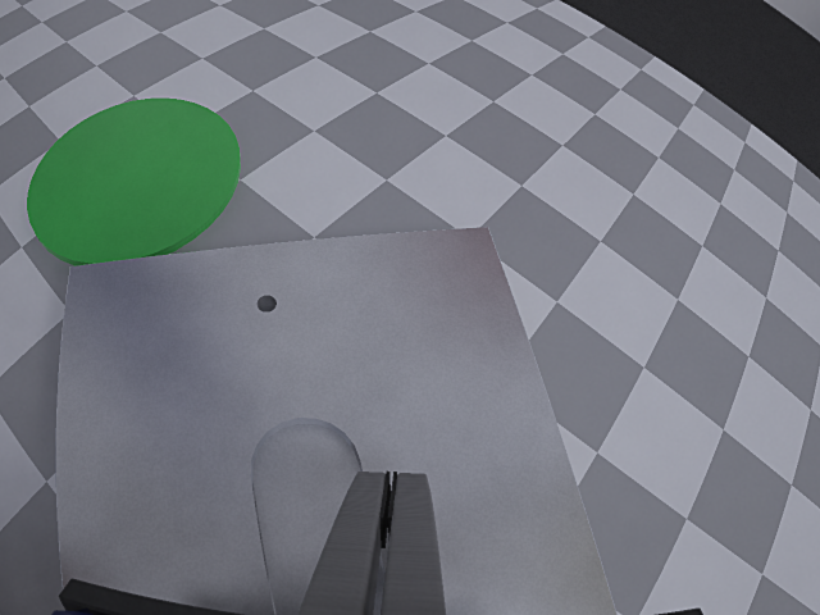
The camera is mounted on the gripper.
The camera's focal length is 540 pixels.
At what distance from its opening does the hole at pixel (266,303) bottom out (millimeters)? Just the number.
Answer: 7
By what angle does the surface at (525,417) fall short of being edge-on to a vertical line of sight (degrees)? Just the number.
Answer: 90
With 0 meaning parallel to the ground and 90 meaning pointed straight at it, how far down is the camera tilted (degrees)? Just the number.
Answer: 58
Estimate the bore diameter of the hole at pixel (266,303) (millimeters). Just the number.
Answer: 6
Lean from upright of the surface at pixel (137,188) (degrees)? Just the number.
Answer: 90
